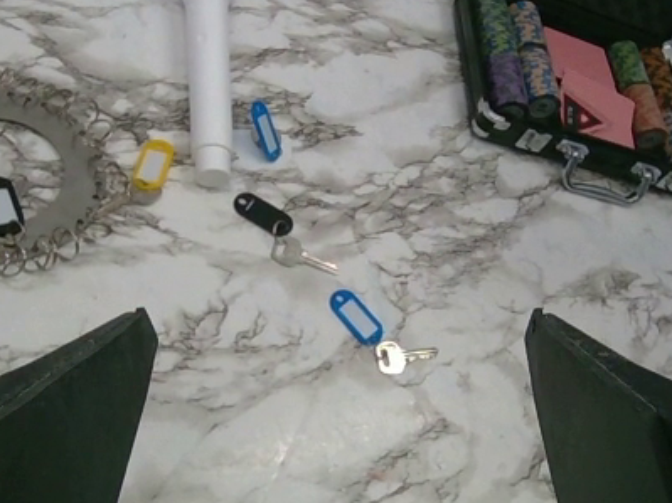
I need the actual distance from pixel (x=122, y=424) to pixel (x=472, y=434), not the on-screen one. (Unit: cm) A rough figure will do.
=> 39 centimeters
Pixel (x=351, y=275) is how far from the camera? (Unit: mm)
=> 509 millimeters
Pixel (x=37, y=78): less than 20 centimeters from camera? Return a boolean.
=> false
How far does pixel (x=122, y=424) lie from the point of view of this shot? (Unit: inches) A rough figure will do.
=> 5 inches
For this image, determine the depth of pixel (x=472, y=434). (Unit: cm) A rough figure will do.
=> 48 centimeters
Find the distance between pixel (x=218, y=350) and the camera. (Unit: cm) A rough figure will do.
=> 44 centimeters
